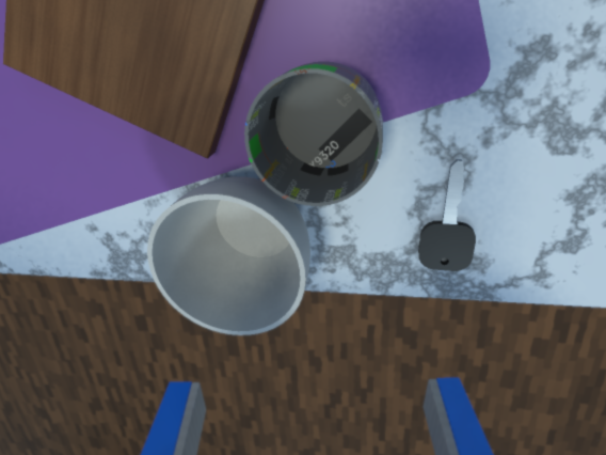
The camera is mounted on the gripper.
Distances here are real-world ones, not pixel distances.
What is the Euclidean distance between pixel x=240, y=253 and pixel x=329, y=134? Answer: 80 millimeters
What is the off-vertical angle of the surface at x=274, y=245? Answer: 90 degrees
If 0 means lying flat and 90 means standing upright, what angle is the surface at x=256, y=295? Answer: 77 degrees
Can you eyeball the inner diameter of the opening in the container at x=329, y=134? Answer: 47 millimeters
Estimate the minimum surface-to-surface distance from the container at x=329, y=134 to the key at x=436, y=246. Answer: 35 millimeters
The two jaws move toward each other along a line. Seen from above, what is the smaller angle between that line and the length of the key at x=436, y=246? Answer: 89 degrees
